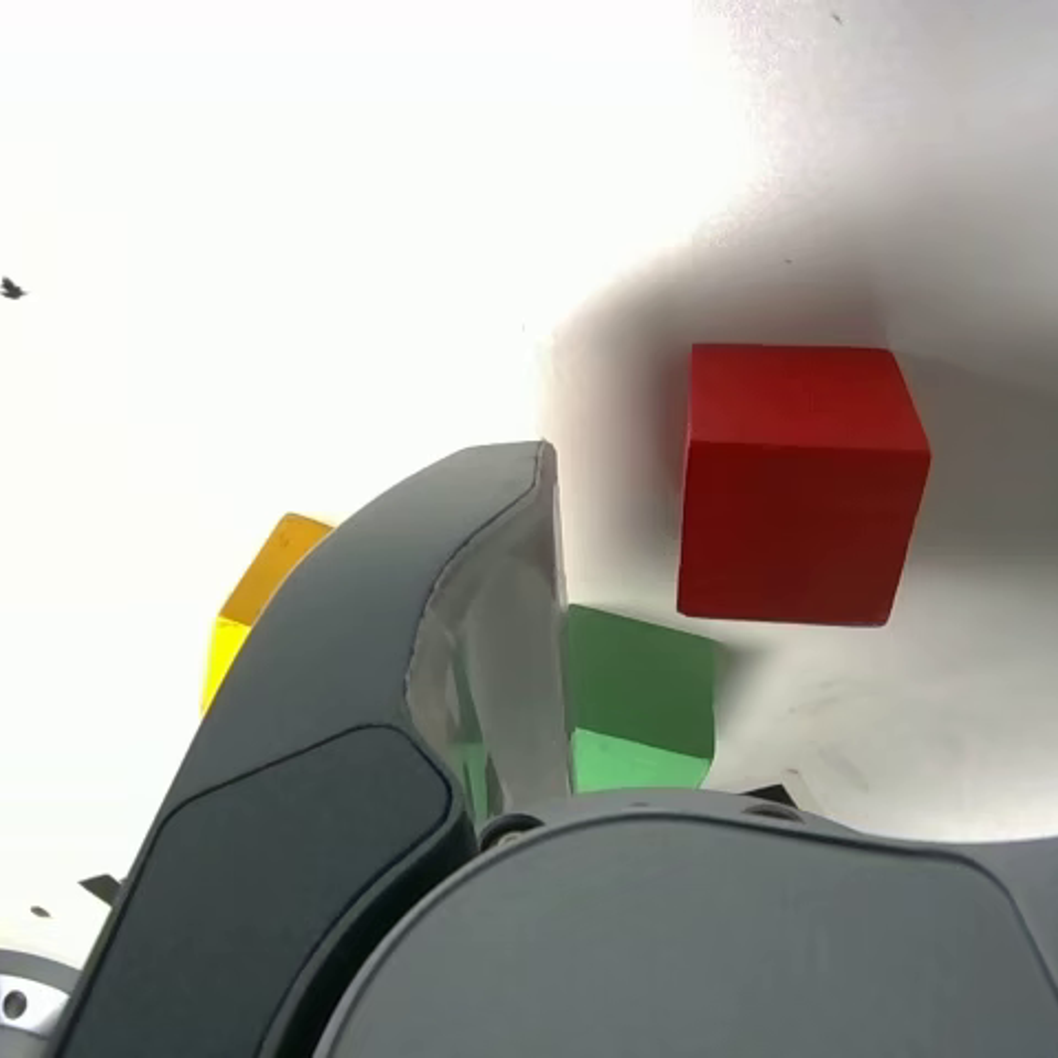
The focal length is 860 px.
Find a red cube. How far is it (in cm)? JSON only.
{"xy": [807, 446], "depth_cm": 14.5}
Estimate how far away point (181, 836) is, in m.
0.068
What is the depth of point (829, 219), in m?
0.160
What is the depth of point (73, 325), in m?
0.196
